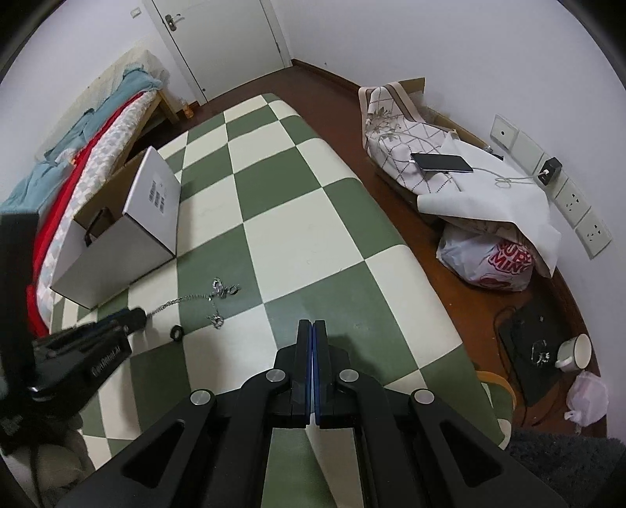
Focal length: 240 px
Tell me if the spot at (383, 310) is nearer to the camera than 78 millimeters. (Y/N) N.
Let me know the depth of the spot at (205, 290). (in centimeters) 18.1 centimeters or so.
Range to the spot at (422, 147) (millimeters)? Its depth is about 543 millimeters.
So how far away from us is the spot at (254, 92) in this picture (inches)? Approximately 59.2 inches.
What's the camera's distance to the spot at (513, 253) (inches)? 14.5 inches, roughly.
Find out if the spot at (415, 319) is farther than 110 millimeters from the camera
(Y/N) Y.
